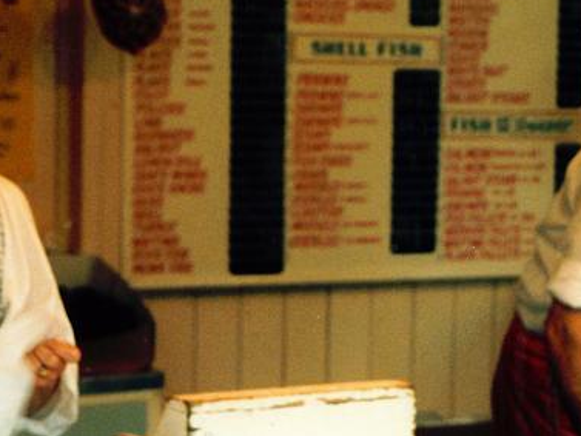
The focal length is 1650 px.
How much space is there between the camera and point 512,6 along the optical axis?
600 cm

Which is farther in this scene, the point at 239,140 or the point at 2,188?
the point at 239,140

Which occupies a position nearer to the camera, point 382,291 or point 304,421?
point 304,421

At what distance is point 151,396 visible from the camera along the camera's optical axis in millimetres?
4609

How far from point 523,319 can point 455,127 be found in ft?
7.20

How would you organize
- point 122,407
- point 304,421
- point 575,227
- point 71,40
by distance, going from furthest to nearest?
1. point 71,40
2. point 122,407
3. point 575,227
4. point 304,421

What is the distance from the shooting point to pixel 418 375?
603cm

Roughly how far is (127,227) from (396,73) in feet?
3.71

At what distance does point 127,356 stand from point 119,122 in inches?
44.8

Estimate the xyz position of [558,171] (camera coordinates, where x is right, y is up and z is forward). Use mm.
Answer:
(993, 172, 6129)

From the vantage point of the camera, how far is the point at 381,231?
5.88 meters

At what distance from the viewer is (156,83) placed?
550 centimetres

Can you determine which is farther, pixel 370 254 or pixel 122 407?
pixel 370 254

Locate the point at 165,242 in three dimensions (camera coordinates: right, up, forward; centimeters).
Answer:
(-42, -8, 557)

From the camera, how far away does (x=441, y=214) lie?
235 inches

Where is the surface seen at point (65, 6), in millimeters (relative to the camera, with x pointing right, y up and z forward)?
(-741, 696, 5402)

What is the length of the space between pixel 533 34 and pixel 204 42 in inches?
50.1

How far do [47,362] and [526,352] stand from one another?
1224 millimetres

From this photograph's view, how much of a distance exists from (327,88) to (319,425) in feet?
10.0

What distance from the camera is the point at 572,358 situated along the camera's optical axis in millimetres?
3465

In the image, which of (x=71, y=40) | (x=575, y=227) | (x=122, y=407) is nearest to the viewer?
(x=575, y=227)

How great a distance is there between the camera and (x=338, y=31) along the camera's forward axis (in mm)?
5739

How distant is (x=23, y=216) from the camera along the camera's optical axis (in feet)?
10.5
